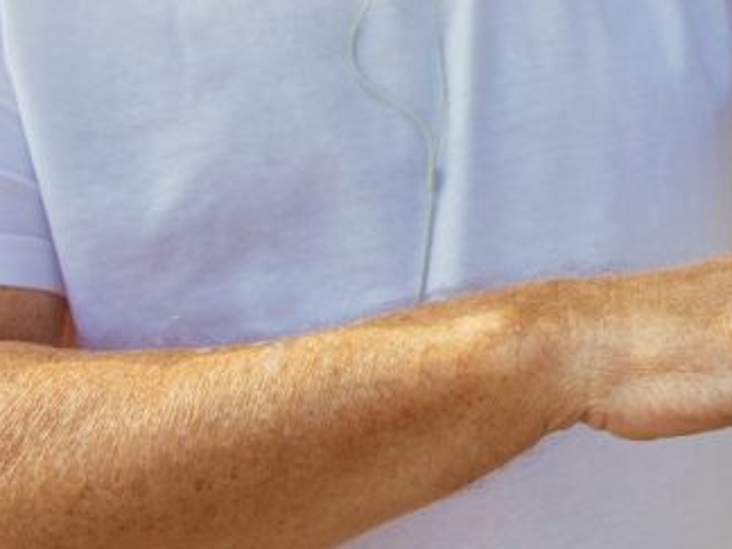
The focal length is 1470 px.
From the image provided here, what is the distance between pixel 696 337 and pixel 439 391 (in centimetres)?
21

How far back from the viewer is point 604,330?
3.85 feet

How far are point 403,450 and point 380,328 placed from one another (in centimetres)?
10

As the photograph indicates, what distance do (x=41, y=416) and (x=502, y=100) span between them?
1.98ft

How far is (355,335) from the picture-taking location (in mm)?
1217

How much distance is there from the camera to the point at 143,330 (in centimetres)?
150

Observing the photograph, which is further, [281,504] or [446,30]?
[446,30]

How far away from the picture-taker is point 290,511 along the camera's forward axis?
1.22 metres

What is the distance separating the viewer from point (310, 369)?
3.93 feet

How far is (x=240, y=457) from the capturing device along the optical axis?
3.93 feet

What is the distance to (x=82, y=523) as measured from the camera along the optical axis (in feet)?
4.06

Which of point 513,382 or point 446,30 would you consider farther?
point 446,30

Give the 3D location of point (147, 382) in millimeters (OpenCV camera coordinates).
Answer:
(-174, 87, 1232)

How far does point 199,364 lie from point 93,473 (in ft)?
0.38

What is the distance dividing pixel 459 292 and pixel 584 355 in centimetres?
37

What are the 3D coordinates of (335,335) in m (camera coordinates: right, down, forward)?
(-0.02, 0.05, 1.22)

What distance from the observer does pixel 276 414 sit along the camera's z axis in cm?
119

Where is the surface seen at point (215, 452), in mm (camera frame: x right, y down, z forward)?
(-117, 140, 1200)

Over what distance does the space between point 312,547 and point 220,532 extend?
0.08 metres

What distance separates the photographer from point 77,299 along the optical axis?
4.81ft
